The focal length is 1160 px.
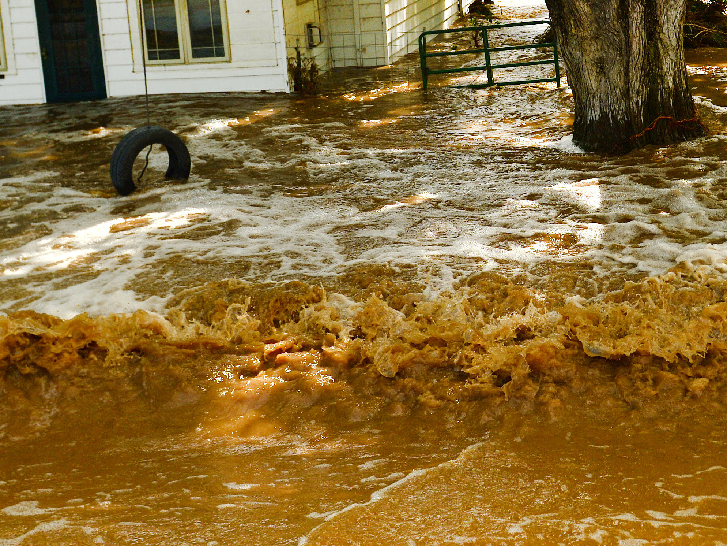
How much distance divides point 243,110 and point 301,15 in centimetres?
272

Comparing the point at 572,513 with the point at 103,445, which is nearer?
the point at 572,513

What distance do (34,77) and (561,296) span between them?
1217cm

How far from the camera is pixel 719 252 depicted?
957 centimetres

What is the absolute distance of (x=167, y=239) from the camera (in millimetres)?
11215

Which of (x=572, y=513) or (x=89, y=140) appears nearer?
(x=572, y=513)

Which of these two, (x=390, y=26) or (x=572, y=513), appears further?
(x=390, y=26)

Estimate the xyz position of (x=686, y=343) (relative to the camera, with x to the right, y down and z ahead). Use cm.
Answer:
(227, 50, 807)

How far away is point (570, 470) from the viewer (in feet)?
22.4

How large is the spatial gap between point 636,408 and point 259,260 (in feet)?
13.1

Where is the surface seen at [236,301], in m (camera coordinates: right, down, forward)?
(-0.97, 0.21, 9.41)

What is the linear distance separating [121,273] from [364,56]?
441 inches

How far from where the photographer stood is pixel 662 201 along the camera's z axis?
36.3ft

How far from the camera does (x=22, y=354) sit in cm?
896

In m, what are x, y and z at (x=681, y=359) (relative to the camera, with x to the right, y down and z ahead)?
(2.21, 0.61, 7.98)

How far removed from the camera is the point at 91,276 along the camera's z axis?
1037 centimetres

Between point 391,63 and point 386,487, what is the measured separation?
15.0 metres

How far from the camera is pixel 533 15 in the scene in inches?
1115

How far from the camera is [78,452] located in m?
7.77

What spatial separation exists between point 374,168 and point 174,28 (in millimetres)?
6377

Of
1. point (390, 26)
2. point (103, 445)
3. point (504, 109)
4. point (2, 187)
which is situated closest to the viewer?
point (103, 445)

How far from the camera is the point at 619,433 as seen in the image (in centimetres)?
728

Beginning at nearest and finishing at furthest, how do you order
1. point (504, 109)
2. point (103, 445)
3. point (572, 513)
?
1. point (572, 513)
2. point (103, 445)
3. point (504, 109)
